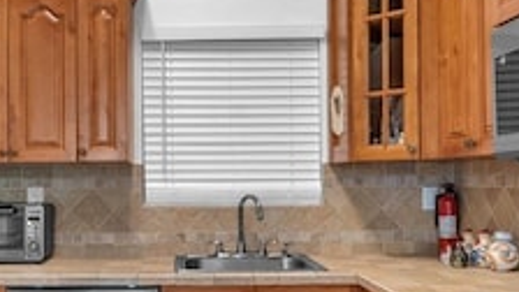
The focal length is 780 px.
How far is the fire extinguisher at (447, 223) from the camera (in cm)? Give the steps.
Endpoints: (446, 183), (447, 263)
Real size ~ 37.1 cm
Size in pixels = sqrt((447 - 446)**2 + (263 - 183)**2) = 80 px
Depth = focal length * real size / size in pixels = 780 * 37.1 / 80 = 361.7 cm
